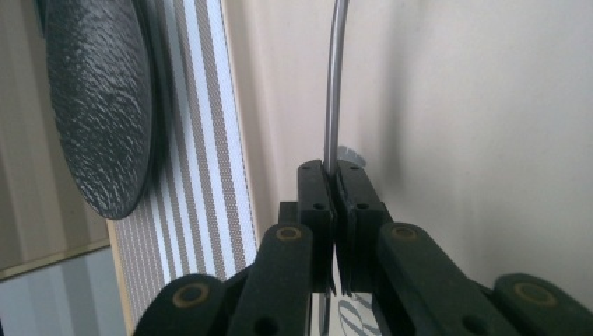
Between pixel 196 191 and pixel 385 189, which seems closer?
pixel 385 189

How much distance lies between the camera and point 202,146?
0.632ft

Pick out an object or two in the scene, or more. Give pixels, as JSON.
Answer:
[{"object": "thin steel stem", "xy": [333, 91]}]

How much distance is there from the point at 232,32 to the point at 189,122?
7.5 cm

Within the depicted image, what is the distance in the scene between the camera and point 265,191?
153 millimetres

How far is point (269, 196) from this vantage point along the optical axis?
154 millimetres

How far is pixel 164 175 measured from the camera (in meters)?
0.23

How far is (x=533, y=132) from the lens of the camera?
0.284 ft

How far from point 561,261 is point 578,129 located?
0.04m

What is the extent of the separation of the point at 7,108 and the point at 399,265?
1.40m

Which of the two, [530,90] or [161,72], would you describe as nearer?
[530,90]

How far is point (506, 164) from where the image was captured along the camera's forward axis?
0.09 m

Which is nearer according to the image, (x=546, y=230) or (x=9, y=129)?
(x=546, y=230)

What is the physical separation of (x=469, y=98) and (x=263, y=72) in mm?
91

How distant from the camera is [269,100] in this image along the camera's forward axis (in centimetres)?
14.8

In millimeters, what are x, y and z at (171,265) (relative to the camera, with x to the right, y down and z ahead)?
(-102, 79, 245)

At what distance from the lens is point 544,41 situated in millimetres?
82

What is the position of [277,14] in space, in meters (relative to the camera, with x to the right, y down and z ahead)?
(-0.009, -0.069, 0.137)
